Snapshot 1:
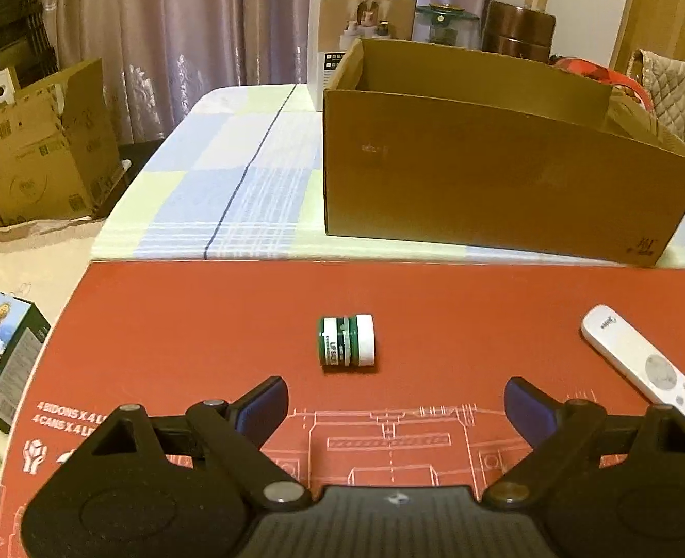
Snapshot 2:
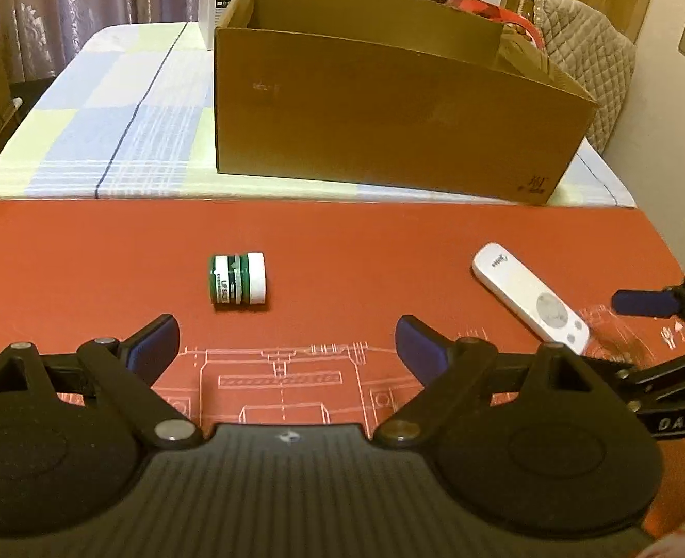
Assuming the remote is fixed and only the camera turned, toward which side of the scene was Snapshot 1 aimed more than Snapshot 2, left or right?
left

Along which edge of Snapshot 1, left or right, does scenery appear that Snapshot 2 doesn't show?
left

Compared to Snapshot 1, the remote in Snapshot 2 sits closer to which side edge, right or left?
left

